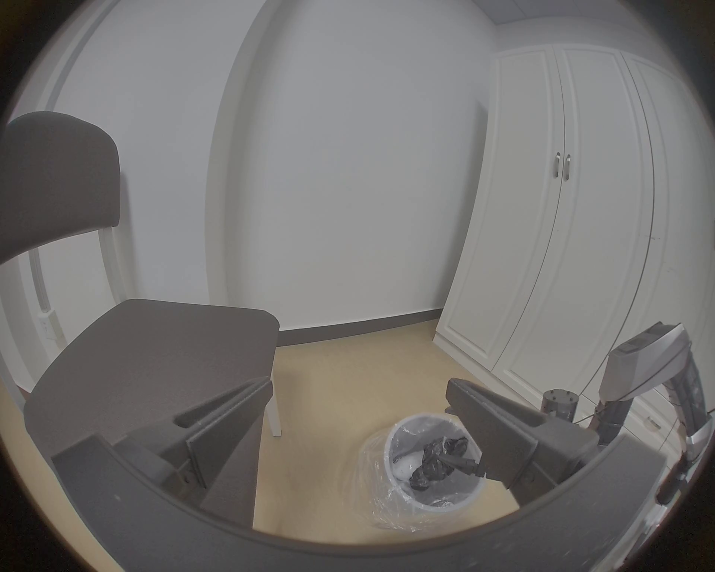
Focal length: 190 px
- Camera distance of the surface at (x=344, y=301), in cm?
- about 94.5 cm
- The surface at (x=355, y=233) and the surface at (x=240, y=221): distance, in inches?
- about 18.2 in
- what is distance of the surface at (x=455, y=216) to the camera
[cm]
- about 108.0 cm
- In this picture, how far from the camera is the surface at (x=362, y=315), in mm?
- about 1041 mm
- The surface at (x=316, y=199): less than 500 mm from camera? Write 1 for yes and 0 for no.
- 0
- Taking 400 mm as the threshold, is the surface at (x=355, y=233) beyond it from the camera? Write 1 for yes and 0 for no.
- 1
